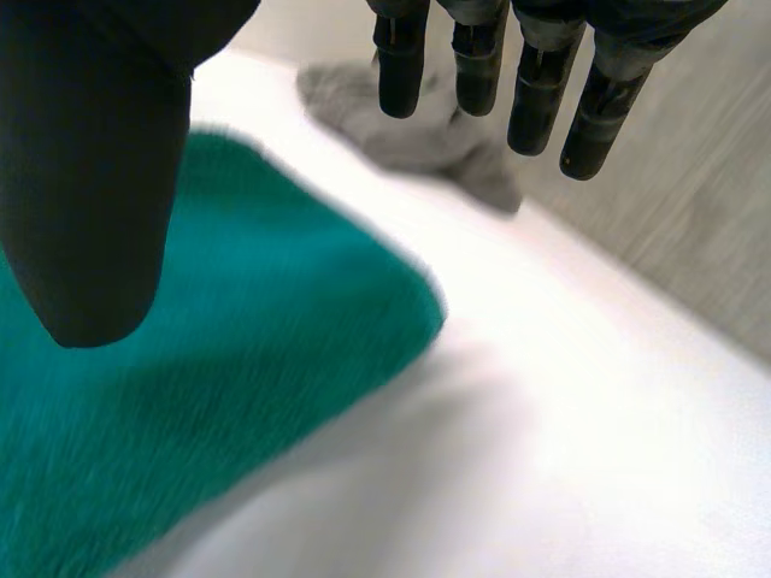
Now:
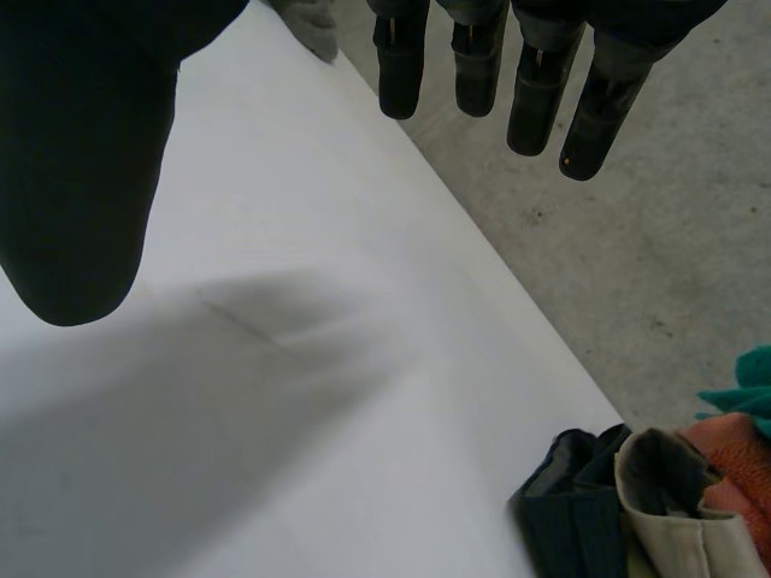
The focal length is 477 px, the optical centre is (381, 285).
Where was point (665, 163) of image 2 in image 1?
out of view
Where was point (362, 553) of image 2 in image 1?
out of view
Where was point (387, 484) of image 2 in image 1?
out of view
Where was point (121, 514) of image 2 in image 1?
out of view
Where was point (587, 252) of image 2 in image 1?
out of view
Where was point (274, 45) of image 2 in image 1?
[471, 223]
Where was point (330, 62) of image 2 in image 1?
[519, 208]
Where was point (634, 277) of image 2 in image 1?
out of view
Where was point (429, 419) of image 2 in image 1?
out of view
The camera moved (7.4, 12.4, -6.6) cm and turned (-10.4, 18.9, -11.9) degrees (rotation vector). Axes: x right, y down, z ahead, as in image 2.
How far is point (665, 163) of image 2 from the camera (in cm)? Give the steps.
Match in image 1: out of view, so can't triangulate
Estimated depth ≈ 56.6 cm
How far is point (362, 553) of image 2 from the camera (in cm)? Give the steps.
Match in image 1: out of view, so can't triangulate
Estimated depth ≈ 19.5 cm
